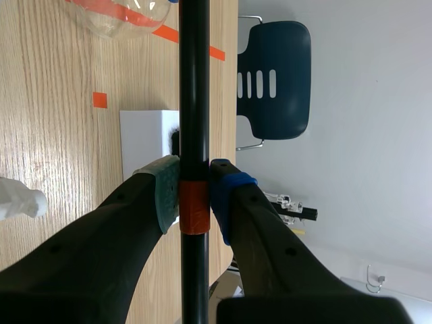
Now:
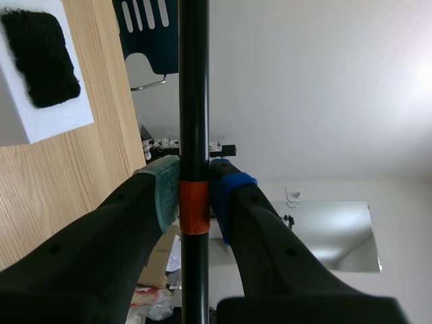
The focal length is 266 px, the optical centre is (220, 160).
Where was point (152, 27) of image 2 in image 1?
[259, 96]
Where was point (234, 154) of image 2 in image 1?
[314, 218]
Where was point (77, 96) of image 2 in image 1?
hidden
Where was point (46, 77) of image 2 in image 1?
hidden
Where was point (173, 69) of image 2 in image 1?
[270, 136]
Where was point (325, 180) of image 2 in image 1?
[421, 271]
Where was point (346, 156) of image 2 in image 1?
out of view
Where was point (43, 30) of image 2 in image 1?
hidden
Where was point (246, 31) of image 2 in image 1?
[349, 104]
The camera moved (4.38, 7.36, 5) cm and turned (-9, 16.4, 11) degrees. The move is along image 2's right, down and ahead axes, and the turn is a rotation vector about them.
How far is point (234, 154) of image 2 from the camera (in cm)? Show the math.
Match in image 1: (314, 218)
Lens distortion: small
Corrected for the turn = (314, 218) rotated by (9, -16.4, -11) degrees = (238, 163)
Parallax in y = 163 − 154 = 9 px, too small to triangulate
Depth by eye ≈ 191.0 cm
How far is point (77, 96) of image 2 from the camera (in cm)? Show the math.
Match in image 1: hidden, so can't triangulate
Depth by eye ≈ 33.1 cm
